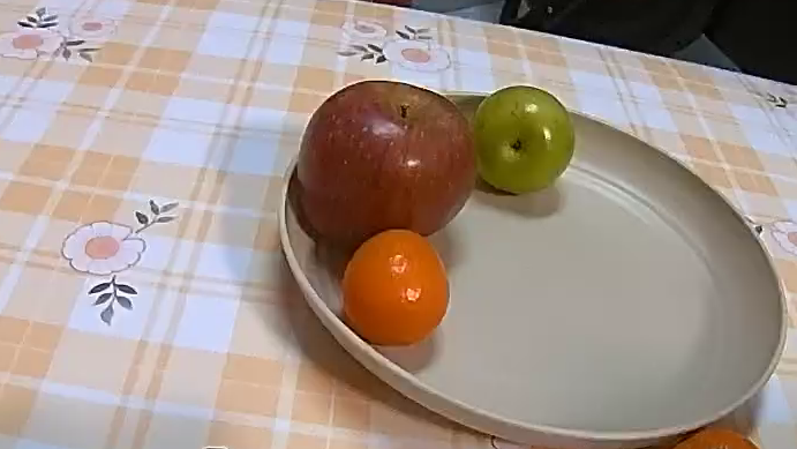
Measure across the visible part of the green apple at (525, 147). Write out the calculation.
True size: about 4.5 cm
Edge pixels: (520, 85), (530, 193)
Apparent size = sqrt((530 - 520)^2 + (193 - 85)^2) = 108 px
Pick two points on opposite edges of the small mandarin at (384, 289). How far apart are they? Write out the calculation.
True size: about 3.5 cm
Edge pixels: (340, 289), (449, 289)
Apparent size = 449 - 340 = 109 px
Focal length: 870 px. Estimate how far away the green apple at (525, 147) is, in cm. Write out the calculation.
Depth = focal length * true size / apparent size = 870 * 4.5 / 108 = 36.2 cm
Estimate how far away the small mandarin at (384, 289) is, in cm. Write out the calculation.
Depth = focal length * true size / apparent size = 870 * 3.5 / 109 = 27.9 cm
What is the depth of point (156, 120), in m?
0.386
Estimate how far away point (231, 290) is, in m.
0.308
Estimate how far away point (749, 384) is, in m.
0.269
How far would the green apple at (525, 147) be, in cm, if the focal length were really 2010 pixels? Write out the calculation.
Depth = focal length * true size / apparent size = 2010 * 4.5 / 108 = 83.8 cm
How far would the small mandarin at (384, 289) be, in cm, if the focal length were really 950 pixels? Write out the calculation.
Depth = focal length * true size / apparent size = 950 * 3.5 / 109 = 30.5 cm
